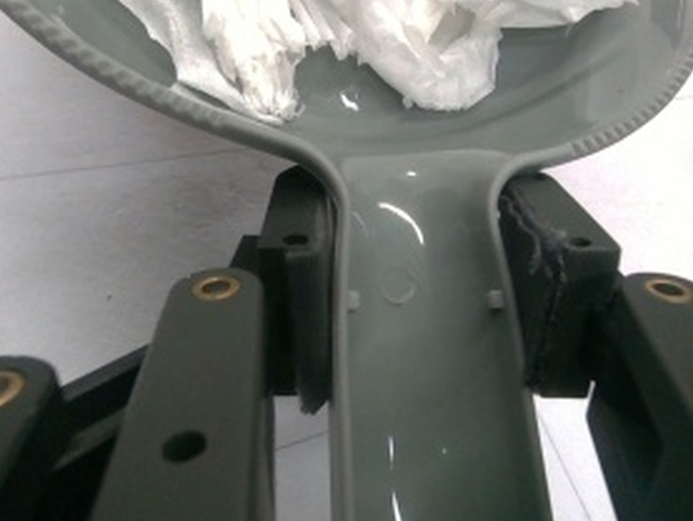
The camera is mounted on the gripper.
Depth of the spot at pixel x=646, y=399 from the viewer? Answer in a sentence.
The spot at pixel x=646, y=399 has a depth from the camera of 0.063 metres.
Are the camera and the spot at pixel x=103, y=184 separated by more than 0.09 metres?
Yes
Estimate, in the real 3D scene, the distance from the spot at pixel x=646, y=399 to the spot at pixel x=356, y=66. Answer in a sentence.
The direct distance between the spot at pixel x=646, y=399 and the spot at pixel x=356, y=66 works out to 0.086 metres.
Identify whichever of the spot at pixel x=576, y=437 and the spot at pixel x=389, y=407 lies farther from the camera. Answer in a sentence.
Of the two, the spot at pixel x=576, y=437 and the spot at pixel x=389, y=407, the farther is the spot at pixel x=576, y=437.
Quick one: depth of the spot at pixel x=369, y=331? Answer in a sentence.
The distance from the camera to the spot at pixel x=369, y=331 is 0.083 metres.
